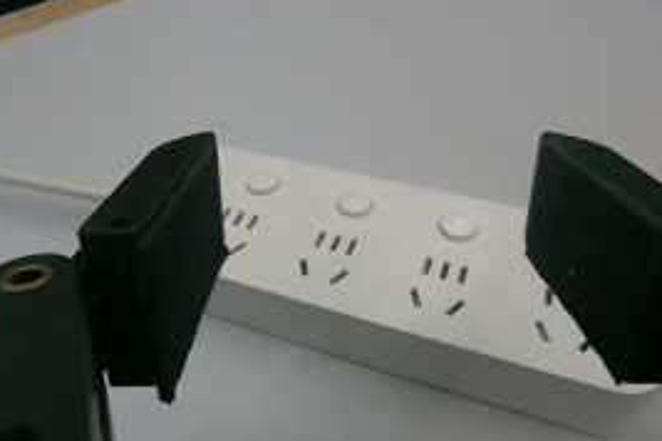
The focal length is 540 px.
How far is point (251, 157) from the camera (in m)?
0.25
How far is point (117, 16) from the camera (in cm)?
43.6
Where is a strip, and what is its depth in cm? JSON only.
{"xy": [397, 271], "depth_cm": 19.5}
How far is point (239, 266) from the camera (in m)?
0.20
